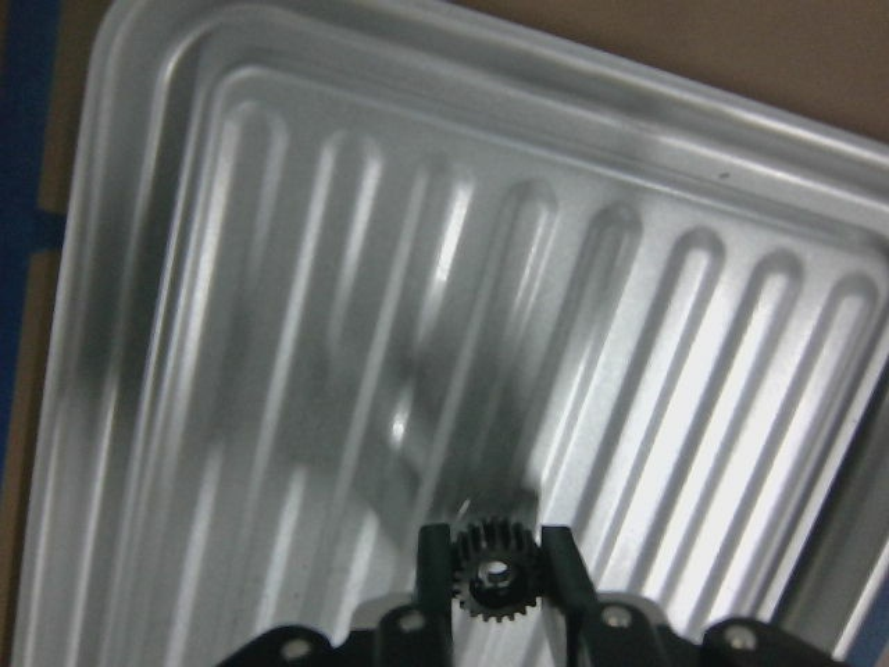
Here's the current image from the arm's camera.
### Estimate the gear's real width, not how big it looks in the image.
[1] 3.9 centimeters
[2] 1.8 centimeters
2

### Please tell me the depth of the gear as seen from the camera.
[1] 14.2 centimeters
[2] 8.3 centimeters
1

